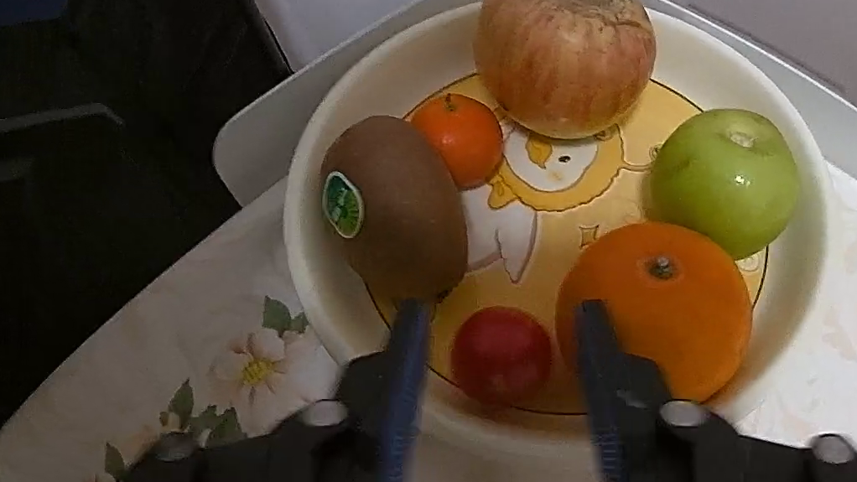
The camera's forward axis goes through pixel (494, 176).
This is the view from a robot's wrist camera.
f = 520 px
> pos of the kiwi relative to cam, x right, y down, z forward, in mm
(-28, 8, 150)
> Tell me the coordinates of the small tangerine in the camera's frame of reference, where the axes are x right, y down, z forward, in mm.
(-14, -18, 181)
